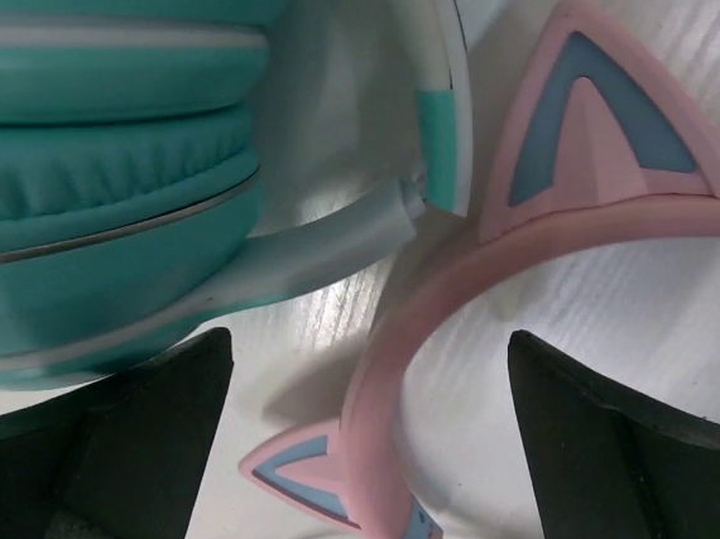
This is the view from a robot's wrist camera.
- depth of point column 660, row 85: 9 centimeters
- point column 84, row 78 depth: 7 centimeters
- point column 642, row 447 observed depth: 7 centimeters
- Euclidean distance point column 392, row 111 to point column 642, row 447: 10 centimeters
